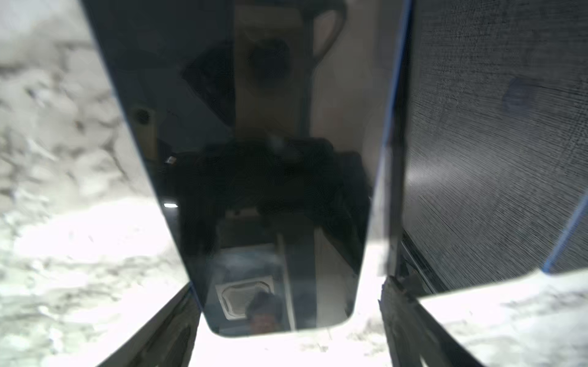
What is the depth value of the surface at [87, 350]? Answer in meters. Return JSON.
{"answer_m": 0.112}
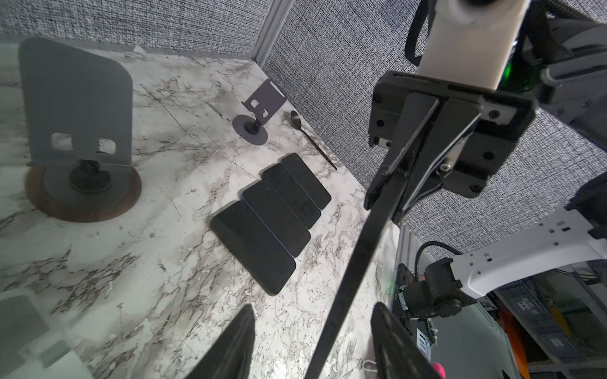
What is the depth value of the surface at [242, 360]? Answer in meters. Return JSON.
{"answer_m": 0.077}
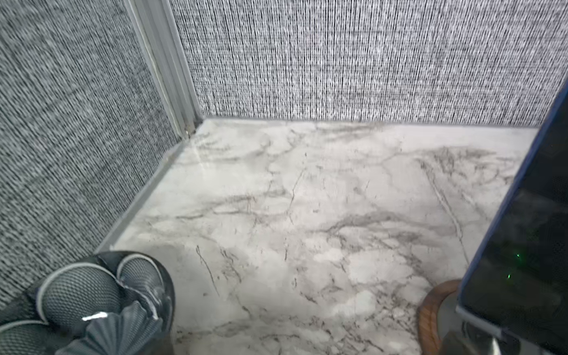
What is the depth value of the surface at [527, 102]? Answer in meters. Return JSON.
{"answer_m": 0.403}
